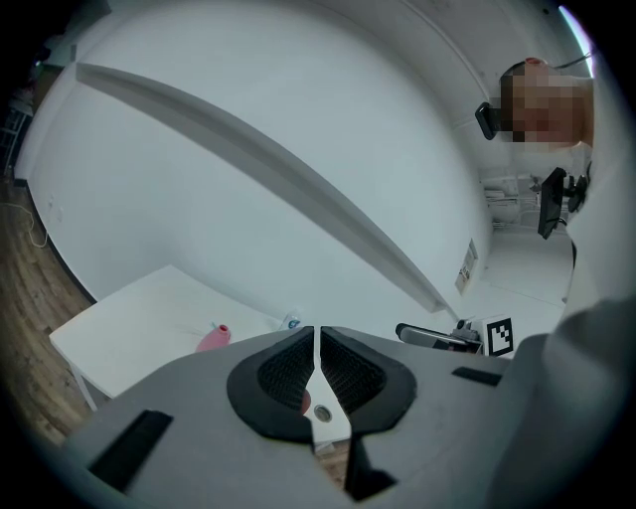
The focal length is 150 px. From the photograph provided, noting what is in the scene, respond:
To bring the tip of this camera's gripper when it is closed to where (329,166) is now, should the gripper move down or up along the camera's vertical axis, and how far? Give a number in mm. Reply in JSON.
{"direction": "up", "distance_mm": 462}

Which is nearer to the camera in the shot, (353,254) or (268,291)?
(268,291)

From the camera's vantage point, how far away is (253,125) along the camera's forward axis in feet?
1.612

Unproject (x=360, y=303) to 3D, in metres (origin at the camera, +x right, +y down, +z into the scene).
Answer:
(0.286, 0.342, 1.001)

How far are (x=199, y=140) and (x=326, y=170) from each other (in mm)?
698

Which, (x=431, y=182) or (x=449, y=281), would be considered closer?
(x=431, y=182)

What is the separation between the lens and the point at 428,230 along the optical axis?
920mm

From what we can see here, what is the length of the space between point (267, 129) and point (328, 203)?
0.479 m

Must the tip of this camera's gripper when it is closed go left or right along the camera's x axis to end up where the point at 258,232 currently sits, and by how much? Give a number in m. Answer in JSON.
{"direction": "left", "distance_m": 0.315}

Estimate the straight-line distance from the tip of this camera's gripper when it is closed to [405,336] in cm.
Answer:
15.8

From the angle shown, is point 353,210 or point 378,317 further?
point 378,317

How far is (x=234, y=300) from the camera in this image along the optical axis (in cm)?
69.0

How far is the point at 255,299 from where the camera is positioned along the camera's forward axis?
0.767 meters

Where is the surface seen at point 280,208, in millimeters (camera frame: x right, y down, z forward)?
(-200, -242, 742)

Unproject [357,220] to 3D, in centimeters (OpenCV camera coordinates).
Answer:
(22.5, -20.7, 86.1)

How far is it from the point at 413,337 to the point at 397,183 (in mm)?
867

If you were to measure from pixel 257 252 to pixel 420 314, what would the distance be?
5.235 ft

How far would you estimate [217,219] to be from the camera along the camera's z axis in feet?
2.123

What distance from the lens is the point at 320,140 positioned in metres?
0.595

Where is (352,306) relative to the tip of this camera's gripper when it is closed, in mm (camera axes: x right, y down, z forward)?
(217, 301, 871)

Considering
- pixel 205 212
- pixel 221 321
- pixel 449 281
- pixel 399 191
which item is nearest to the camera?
pixel 221 321

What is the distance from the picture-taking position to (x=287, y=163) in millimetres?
680

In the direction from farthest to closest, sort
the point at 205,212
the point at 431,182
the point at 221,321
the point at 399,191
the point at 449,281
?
the point at 449,281
the point at 431,182
the point at 399,191
the point at 205,212
the point at 221,321

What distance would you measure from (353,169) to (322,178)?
0.171 meters

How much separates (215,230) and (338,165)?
0.676 meters

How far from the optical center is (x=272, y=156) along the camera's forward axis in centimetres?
67.6

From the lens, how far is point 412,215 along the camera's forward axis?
844 millimetres
